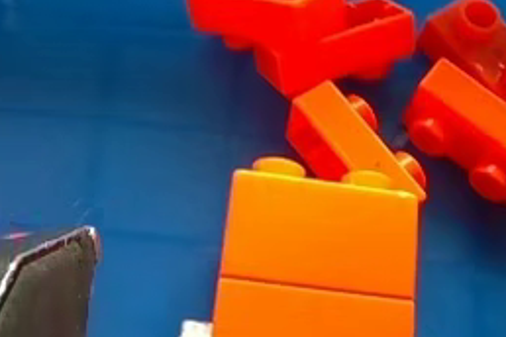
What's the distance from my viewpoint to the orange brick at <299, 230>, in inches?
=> 5.2
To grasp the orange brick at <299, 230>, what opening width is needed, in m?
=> 0.019
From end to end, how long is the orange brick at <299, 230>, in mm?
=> 33
